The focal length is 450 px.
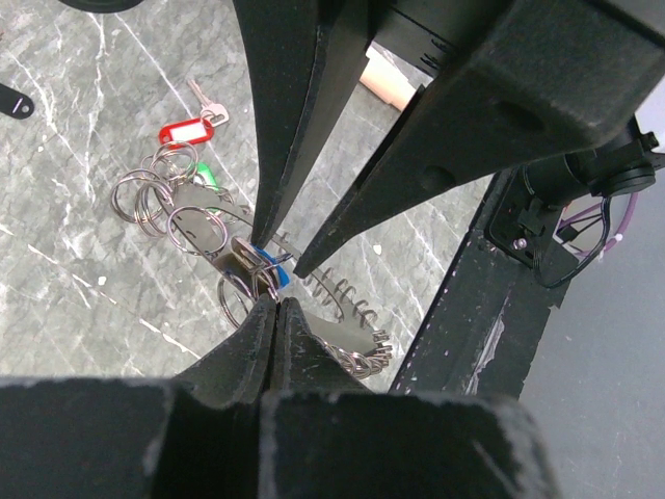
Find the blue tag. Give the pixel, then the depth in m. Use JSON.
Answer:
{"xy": [272, 273], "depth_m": 0.165}

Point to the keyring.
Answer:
(349, 333)

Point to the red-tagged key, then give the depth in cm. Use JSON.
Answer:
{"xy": [185, 130], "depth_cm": 39.4}

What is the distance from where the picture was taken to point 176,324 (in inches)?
13.98

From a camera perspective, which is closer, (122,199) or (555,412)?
(122,199)

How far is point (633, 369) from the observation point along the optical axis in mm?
500

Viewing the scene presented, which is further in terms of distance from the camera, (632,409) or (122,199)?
(632,409)

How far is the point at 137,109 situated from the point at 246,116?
0.322ft

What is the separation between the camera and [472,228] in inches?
18.88

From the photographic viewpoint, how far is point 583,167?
0.428 meters

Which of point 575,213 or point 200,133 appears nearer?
point 200,133

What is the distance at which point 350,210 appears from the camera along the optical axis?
121mm

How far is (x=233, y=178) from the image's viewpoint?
15.84 inches

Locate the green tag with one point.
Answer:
(207, 175)

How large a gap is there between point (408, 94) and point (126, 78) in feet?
0.895

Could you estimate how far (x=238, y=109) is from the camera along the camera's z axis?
0.421 meters

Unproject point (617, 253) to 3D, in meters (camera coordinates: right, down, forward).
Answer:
(0.326, 0.004, 0.535)

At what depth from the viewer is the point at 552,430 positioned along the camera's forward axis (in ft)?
1.465

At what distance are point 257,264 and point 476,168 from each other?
97 mm

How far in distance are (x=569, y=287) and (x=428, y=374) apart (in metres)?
0.198

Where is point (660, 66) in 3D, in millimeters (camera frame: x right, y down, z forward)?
(39, -22, 56)
